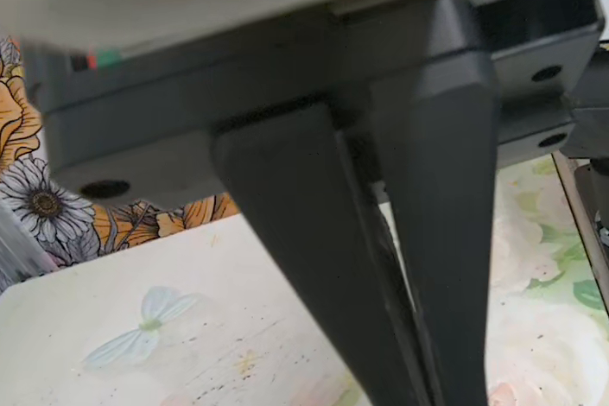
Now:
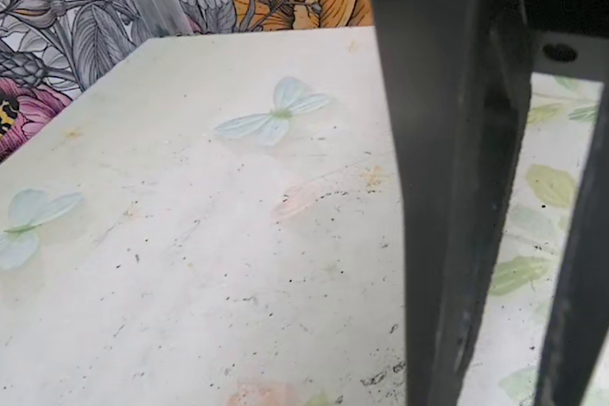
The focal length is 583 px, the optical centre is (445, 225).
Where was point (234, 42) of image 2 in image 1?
[97, 267]
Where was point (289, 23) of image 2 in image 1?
[154, 233]
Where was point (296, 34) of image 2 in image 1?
[160, 243]
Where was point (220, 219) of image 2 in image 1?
out of view
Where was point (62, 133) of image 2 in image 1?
out of view
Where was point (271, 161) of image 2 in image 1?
[144, 377]
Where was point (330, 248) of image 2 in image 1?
out of view
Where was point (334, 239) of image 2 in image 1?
out of view
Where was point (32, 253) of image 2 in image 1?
out of view
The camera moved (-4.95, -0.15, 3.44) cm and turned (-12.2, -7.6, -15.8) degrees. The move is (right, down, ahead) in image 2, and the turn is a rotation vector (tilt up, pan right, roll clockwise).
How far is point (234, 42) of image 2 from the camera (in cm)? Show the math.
Same point in image 1: (97, 267)
Lens distortion: small, but non-square pixels can throw off triangulation
Estimated depth ~ 72.5 cm
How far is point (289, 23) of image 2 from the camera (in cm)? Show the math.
Same point in image 1: (154, 233)
Lens distortion: small, but non-square pixels can throw off triangulation
Estimated depth ~ 81.6 cm
